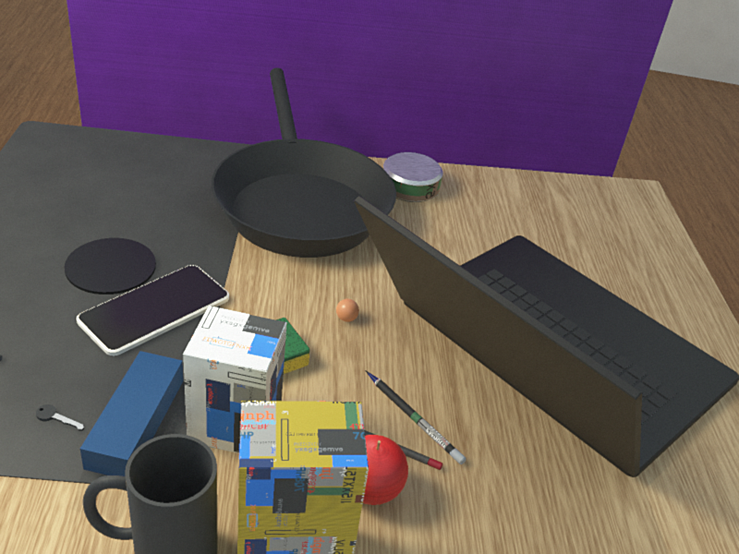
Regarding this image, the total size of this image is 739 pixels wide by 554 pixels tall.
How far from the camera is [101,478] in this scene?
2.056 ft

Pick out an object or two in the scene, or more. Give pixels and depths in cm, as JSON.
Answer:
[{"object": "key", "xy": [52, 414], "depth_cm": 78.5}, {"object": "can", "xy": [414, 176], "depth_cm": 113.8}, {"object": "block", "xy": [132, 414], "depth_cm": 76.3}, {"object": "ball", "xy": [347, 310], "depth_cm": 92.5}]

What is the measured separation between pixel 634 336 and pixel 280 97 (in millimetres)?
611

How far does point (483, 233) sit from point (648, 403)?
339mm

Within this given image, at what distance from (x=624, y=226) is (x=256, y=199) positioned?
0.518m

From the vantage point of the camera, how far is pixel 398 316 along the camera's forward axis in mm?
960

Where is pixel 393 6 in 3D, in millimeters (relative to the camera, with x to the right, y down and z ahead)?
(37, -424, 1289)

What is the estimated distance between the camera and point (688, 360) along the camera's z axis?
93.7 centimetres

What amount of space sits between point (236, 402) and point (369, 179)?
0.483 metres

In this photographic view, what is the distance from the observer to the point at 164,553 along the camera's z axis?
2.073 ft

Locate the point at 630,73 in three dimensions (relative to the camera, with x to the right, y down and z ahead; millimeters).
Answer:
(435, -340, 1370)

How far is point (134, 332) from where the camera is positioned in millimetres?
876

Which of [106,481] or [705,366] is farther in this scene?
[705,366]

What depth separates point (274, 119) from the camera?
140.6 centimetres

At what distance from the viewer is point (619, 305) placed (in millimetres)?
1003

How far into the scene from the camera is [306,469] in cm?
57.5

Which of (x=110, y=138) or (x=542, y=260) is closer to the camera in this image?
(x=542, y=260)
